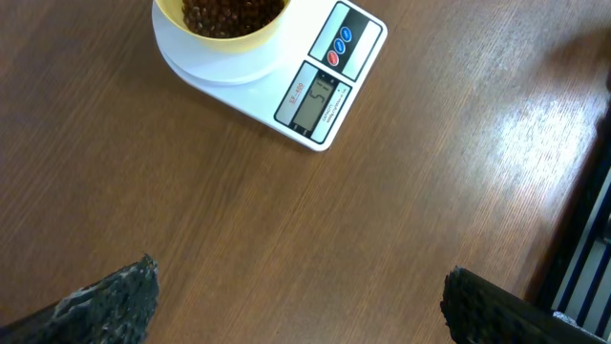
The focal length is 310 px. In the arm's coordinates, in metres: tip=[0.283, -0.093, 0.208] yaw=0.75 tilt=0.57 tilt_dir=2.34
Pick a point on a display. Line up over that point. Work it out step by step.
Display: at (321, 90)
Going straight down, the gripper lands at: (307, 230)
Error right in the picture ≈ 0.013 m
Error up in the picture ≈ 0.139 m
Picture right, in the arm's axes = (cos(yaw), sin(yaw)) = (cos(0.75), sin(0.75)) = (0.732, 0.682)
Picture up, in the arm's axes = (-sin(yaw), cos(yaw)) = (-0.682, 0.732)
Move = error right × picture right + error up × picture up = 0.013 × (0.732, 0.682) + 0.139 × (-0.682, 0.732) = (-0.085, 0.111) m
Goal = tip + move = (0.283, -0.093) + (-0.085, 0.111) = (0.198, 0.018) m
Length of the move = √((-0.085)² + 0.111²) = 0.140 m
Lined up before moving (within 0.02 m)? 0.140 ≥ 0.02, so no
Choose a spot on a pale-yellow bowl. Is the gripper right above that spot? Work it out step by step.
Pale-yellow bowl: at (239, 44)
Going straight down, the gripper lands at: (307, 230)
Error right in the picture ≈ -0.056 m
Error up in the picture ≈ 0.156 m
Picture right, in the arm's axes = (cos(yaw), sin(yaw)) = (cos(0.75), sin(0.75)) = (0.732, 0.682)
Picture up, in the arm's axes = (-sin(yaw), cos(yaw)) = (-0.682, 0.732)
Move = error right × picture right + error up × picture up = -0.056 × (0.732, 0.682) + 0.156 × (-0.682, 0.732) = (-0.147, 0.076) m
Goal = tip + move = (0.283, -0.093) + (-0.147, 0.076) = (0.136, -0.017) m
Length of the move = √((-0.147)² + 0.076²) = 0.165 m
Lined up (within 0.02 m)? 0.165 ≥ 0.02, so no
